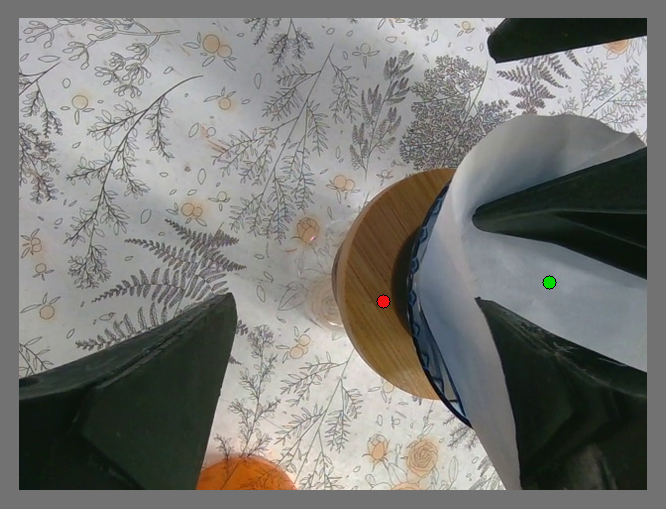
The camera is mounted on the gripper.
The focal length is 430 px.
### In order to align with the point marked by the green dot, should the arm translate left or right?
Right.

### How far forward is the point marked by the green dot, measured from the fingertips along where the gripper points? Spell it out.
One centimetre.

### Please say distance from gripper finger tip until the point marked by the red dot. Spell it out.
Three centimetres.

